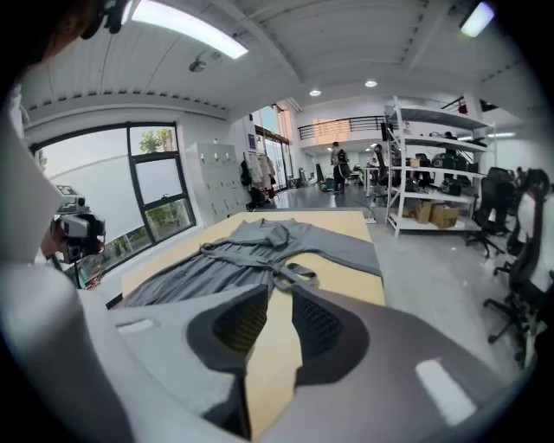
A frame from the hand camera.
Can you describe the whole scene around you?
A grey garment with long sleeves lies spread out on a light wood-coloured table in front of my gripper. The table is in a large, bright room with windows and lockers on the left, and white shelves and black office chairs on the right. Further back there are clothes hanging up, a person standing and a railed upper level.
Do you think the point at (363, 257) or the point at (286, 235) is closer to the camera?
The point at (363, 257).
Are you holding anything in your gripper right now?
No, my gripper is open and there's nothing between its jaws.
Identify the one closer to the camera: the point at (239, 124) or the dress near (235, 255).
The dress near (235, 255).
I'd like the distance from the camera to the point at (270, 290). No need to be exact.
30 cm.
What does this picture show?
It shows my open gripper facing a grey garment laid out on a table in a spacious, bright workspace.
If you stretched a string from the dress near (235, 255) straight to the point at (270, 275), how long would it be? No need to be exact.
19 cm.
